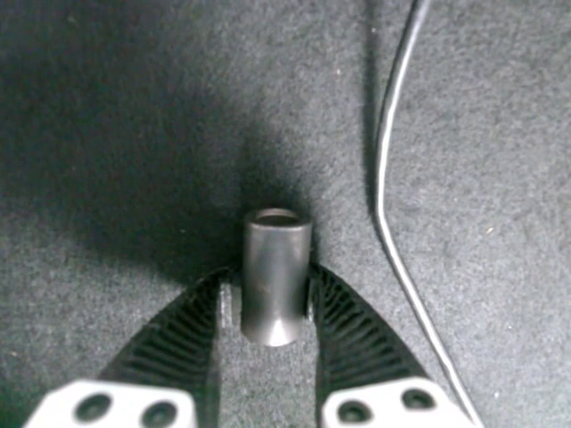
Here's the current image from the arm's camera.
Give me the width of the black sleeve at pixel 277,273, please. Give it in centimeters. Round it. 2 cm, roughly.
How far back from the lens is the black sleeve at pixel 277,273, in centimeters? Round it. 11 cm from the camera.
